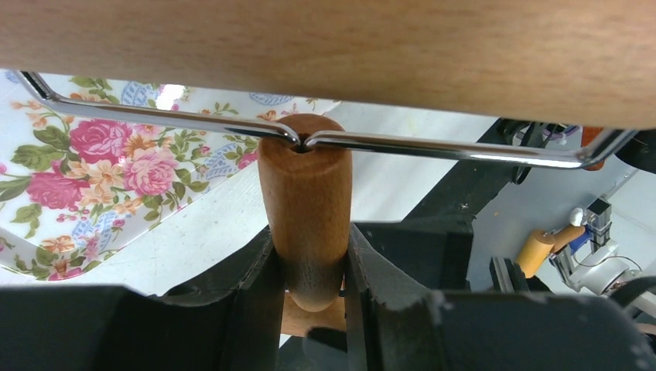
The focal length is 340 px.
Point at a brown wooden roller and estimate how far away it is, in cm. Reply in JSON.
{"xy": [306, 182], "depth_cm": 8.7}
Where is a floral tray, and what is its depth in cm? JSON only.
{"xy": [101, 175], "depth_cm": 19.7}
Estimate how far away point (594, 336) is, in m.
0.030
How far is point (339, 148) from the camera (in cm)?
8.8
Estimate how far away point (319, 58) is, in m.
0.060
